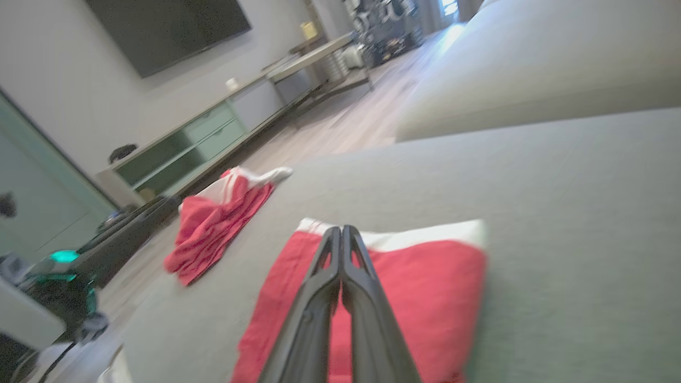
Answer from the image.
**Question:** Which is closer to where the photo was taken from, the point at 511,363 or the point at 199,230?
**Answer:** The point at 511,363.

**Question:** Range to the point at 152,96 (meters)?
**Answer:** 2.13m.

**Question:** What distance is the point at 468,17 from the camera at (meters)?
**Answer:** 3.08m.

**Question:** Where along the depth axis is the point at 623,363, counting from the camera (meters)?
**Answer:** 0.12m.

**Question:** Estimate the camera's range to the point at 58,232. Use meters.
**Answer:** 1.83m.

**Question:** The point at 126,200 is less than 0.92m from camera, true?
**Answer:** No.

**Question:** how far between the point at 58,232 and the point at 152,96
Use meters.
**Answer:** 1.21m.

